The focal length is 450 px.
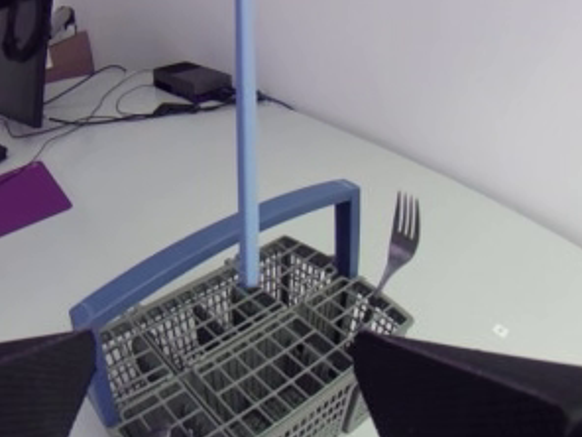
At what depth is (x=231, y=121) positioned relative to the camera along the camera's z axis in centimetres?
97.7

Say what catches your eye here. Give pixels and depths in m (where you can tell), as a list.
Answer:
- fork [402,233]: 0.339 m
- long thin blue stick [246,91]
- grey wire cutlery basket [252,410]

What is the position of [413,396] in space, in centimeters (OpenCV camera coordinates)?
(2.4, 3.3, 7.8)

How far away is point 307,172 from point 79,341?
0.702 m

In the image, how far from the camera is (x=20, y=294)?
0.494m

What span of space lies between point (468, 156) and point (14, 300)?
738mm

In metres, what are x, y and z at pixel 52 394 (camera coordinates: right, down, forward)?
(-0.044, 0.033, 0.070)

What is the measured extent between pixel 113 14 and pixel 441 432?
198.5 centimetres

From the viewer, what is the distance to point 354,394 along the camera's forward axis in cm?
32.0

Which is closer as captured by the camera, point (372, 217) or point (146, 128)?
point (372, 217)

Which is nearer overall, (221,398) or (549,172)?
(221,398)

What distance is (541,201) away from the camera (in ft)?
2.134

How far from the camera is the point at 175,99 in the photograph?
1.120 metres

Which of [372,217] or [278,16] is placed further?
[278,16]

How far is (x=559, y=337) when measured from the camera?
453 mm

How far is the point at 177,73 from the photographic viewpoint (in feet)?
3.743

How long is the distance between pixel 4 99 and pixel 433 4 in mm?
966

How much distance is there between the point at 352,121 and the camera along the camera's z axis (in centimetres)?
91.6
